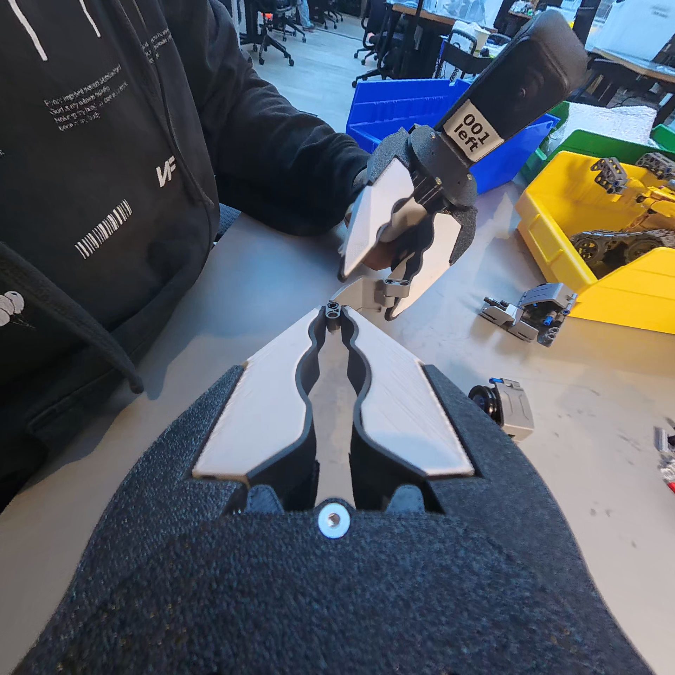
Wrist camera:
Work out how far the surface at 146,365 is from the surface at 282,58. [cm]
approx. 478.7 cm
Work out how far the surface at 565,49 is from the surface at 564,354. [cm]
approx. 24.7 cm
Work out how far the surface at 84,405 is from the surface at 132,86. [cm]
approx. 19.9 cm
